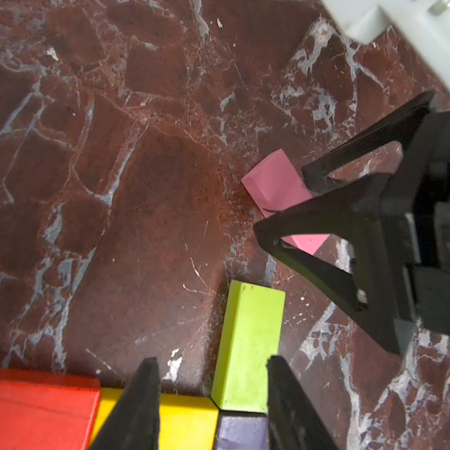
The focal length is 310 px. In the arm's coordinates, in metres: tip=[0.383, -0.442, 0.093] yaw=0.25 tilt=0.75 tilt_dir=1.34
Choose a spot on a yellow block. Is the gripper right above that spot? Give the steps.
Yellow block: pixel (187, 430)
Spot straight below the gripper: (157, 325)
Error right in the image ≈ 0.012 m
Error up in the image ≈ -0.044 m
Image right, in the arm's axes = (cos(yaw), sin(yaw)) = (cos(0.25), sin(0.25)) = (0.969, 0.247)
Image up, in the arm's axes = (-sin(yaw), cos(yaw)) = (-0.247, 0.969)
Move = error right × image right + error up × image up = 0.012 × (0.969, 0.247) + (-0.044) × (-0.247, 0.969) = (0.022, -0.040) m
New position = tip + move = (0.383, -0.442) + (0.022, -0.040) = (0.405, -0.482) m
Length of the move = √(0.022² + (-0.040)²) = 0.046 m
Lined up (within 0.02 m)? 0.046 ≥ 0.02, so no
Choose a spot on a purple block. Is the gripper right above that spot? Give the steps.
Purple block: pixel (240, 443)
Spot straight below the gripper: (157, 325)
Error right in the image ≈ 0.041 m
Error up in the image ≈ -0.056 m
Image right, in the arm's axes = (cos(yaw), sin(yaw)) = (cos(0.25), sin(0.25)) = (0.969, 0.247)
Image up, in the arm's axes = (-sin(yaw), cos(yaw)) = (-0.247, 0.969)
Move = error right × image right + error up × image up = 0.041 × (0.969, 0.247) + (-0.056) × (-0.247, 0.969) = (0.054, -0.044) m
New position = tip + move = (0.383, -0.442) + (0.054, -0.044) = (0.437, -0.486) m
Length of the move = √(0.054² + (-0.044)²) = 0.070 m
Lined up (within 0.02 m)? 0.070 ≥ 0.02, so no
